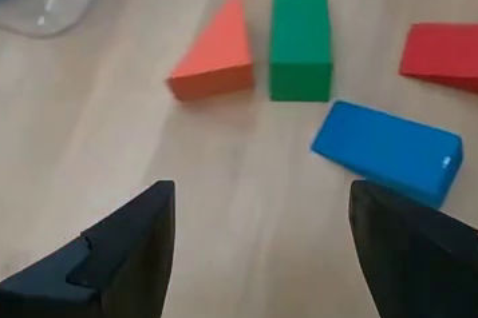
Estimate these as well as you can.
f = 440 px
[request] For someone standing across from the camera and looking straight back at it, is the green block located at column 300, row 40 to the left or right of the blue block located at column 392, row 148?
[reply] Right
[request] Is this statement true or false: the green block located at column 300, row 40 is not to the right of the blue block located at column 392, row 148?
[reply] True
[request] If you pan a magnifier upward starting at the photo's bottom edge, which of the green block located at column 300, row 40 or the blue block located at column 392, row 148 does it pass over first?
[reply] The blue block
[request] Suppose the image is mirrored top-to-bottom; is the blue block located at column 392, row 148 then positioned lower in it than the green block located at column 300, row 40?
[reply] No
